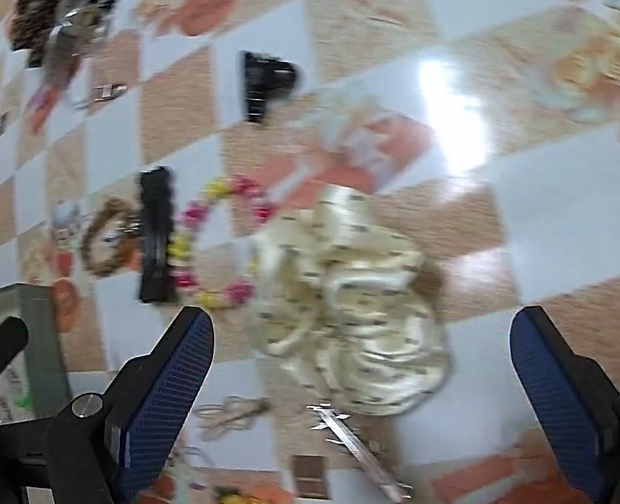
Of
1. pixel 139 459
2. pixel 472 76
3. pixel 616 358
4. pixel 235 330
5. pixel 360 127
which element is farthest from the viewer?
pixel 235 330

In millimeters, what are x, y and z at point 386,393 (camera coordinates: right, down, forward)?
(31, 60, 181)

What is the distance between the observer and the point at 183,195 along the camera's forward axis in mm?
257

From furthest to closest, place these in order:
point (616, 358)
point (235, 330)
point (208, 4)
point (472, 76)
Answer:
1. point (208, 4)
2. point (235, 330)
3. point (472, 76)
4. point (616, 358)

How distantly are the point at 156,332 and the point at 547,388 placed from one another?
0.759 feet

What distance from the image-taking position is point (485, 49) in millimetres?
180

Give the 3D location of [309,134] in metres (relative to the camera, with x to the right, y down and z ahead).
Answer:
(-0.001, -0.059, 0.220)

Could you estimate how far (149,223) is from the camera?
0.261 meters

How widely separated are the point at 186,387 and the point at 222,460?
0.163 m

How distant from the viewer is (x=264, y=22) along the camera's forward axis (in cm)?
23.8

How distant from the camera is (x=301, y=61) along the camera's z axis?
0.739ft

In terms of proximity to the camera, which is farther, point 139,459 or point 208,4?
point 208,4

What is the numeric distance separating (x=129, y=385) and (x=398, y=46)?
0.191 metres

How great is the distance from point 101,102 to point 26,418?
296 millimetres

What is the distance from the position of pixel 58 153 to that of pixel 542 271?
1.194 feet

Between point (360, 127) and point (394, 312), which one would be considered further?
point (360, 127)

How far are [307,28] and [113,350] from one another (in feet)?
0.794

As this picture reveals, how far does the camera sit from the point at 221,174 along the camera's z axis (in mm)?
245

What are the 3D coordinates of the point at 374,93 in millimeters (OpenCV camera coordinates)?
(31, -77, 205)

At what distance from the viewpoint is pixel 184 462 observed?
250 mm

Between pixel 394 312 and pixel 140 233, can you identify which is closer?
pixel 394 312

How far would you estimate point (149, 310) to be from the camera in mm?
267

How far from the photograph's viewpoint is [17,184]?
0.370 metres
